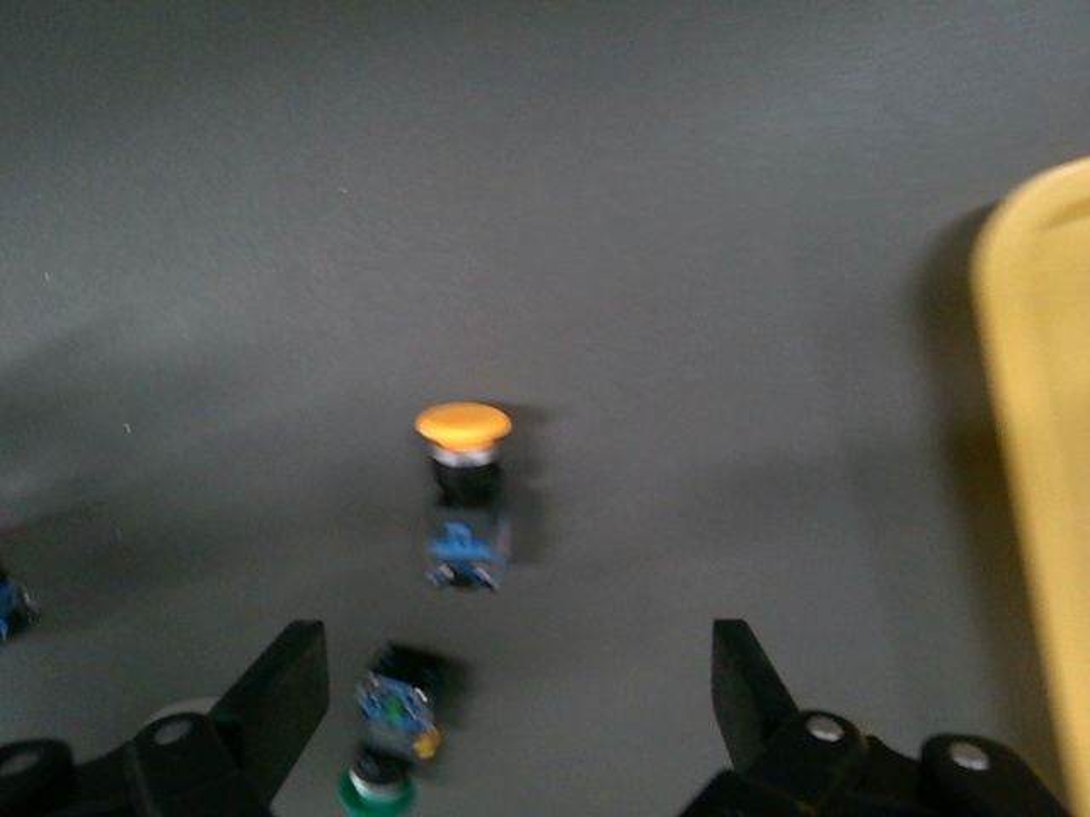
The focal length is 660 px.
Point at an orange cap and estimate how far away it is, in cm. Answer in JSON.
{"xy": [460, 426], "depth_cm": 28.4}
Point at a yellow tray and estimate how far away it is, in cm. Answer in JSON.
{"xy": [1027, 365], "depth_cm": 24.9}
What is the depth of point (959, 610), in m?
0.307
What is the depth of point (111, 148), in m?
0.303
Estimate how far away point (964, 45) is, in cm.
26.0
